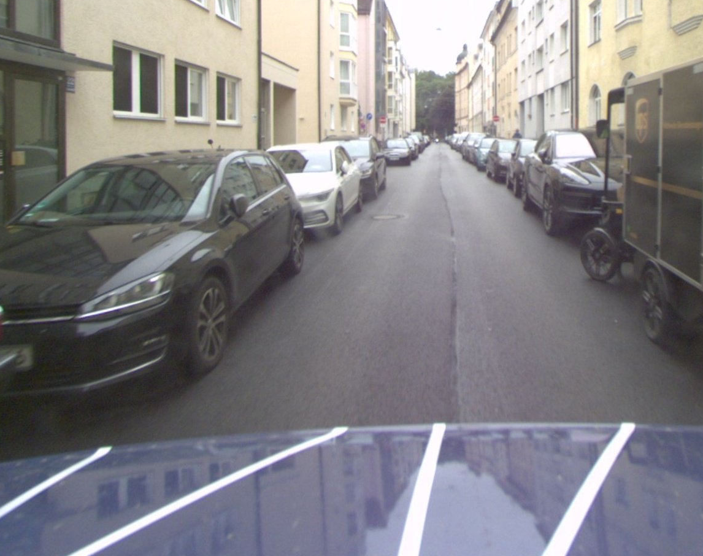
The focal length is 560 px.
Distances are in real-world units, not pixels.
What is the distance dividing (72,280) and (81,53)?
6898 millimetres

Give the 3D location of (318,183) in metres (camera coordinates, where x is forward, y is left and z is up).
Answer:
(9.06, 0.49, 1.52)

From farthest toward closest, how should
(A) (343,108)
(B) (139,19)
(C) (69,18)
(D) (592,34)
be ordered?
1. (A) (343,108)
2. (D) (592,34)
3. (B) (139,19)
4. (C) (69,18)

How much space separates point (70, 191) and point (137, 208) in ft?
3.60

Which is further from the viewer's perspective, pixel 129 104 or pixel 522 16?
pixel 522 16

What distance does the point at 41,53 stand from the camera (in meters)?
8.28

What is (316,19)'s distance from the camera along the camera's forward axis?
1028 inches

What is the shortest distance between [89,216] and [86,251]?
140cm

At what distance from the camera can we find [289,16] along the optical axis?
85.7ft

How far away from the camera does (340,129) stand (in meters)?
31.1

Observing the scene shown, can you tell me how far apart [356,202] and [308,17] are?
18884mm

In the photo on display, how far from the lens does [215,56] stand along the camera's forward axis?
13.8m

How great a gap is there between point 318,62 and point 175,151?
53.7ft

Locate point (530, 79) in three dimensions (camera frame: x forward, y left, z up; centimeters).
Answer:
(3251, -1135, 1232)

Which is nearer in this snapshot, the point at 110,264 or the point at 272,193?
the point at 110,264

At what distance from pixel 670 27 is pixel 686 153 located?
40.4 ft

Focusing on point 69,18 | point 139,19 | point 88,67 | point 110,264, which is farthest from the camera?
point 139,19

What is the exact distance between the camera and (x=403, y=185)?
18.4 meters

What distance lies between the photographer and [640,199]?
3878 millimetres

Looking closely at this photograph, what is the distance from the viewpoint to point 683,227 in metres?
3.22

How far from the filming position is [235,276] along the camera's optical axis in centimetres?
463

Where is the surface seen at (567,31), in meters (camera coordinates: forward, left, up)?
(23.52, -10.21, 11.43)

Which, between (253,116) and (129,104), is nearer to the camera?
(129,104)
